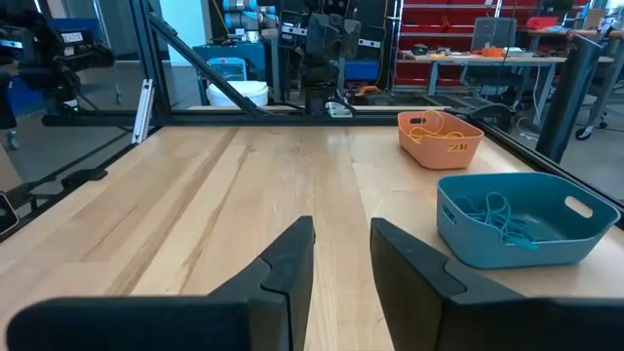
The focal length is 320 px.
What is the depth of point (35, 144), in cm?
283.3
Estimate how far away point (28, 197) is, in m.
0.40
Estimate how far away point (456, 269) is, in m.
0.07
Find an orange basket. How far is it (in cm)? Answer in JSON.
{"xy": [441, 140], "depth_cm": 49.0}
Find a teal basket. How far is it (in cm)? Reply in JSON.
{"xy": [512, 249], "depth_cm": 29.0}
